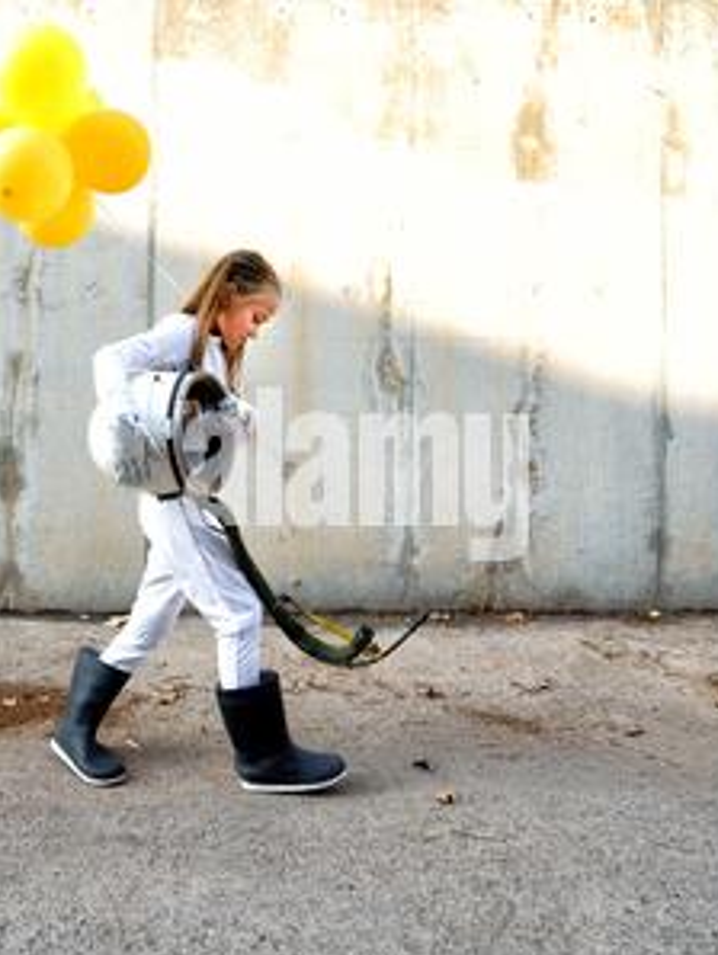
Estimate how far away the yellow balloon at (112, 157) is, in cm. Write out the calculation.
Opposite edges: (65, 144), (151, 144)
Actual size ~ 29.0 cm
Size in pixels = 151 - 65 = 86 px
Focal length ~ 890 px
Depth = focal length * actual size / size in pixels = 890 * 29.0 / 86 = 300.1 cm
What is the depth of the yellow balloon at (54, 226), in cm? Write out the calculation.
Opposite edges: (27, 240), (94, 194)
Actual size ~ 28.1 cm
Size in pixels = sqrt((94 - 27)**2 + (240 - 194)**2) = 81 px
Depth = focal length * actual size / size in pixels = 890 * 28.1 / 81 = 308.8 cm
